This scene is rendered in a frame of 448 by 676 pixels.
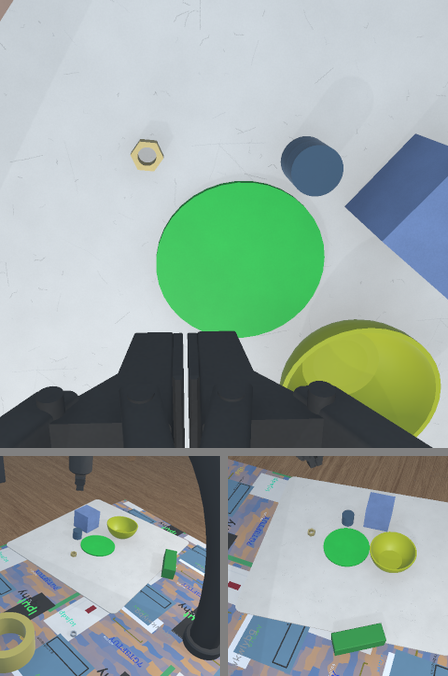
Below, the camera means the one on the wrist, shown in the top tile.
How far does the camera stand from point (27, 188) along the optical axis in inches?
11.60

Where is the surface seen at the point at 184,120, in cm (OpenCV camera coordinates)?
(-2.2, -5.8, 29.2)

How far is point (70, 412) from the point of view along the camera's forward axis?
0.282ft

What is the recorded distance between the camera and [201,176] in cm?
30.4

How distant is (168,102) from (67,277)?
12.3cm

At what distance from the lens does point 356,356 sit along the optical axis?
0.35 metres

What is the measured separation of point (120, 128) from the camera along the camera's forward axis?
28.9cm

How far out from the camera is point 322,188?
0.939 feet

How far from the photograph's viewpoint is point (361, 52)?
11.44 inches

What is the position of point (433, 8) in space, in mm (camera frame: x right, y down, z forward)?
(112, -115, 287)

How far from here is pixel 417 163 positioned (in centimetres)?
28.7

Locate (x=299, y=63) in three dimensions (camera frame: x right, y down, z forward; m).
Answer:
(0.041, -0.088, 0.289)

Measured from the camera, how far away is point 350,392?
361mm
